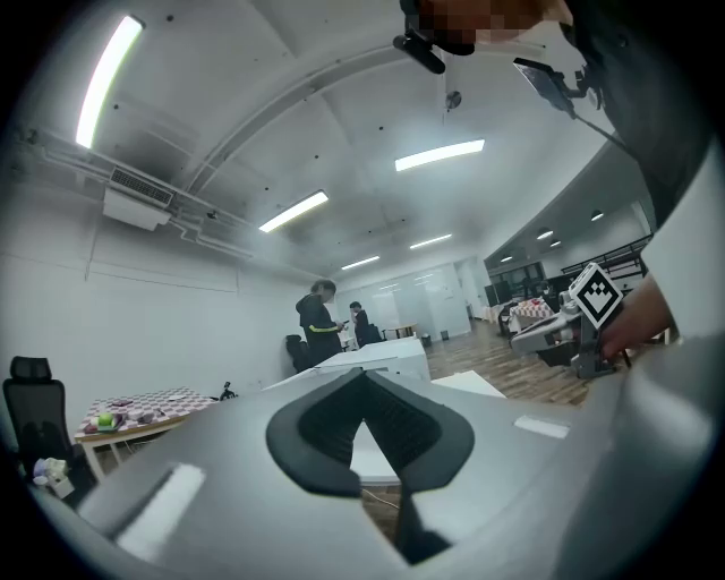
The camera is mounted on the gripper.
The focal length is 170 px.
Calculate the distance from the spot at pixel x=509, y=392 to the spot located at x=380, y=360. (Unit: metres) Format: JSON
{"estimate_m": 2.07}
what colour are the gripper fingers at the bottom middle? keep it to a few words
black or dark grey
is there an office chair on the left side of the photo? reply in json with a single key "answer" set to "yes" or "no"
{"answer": "yes"}
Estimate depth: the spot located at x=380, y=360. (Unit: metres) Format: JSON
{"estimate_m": 0.61}
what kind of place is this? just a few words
a large indoor workspace
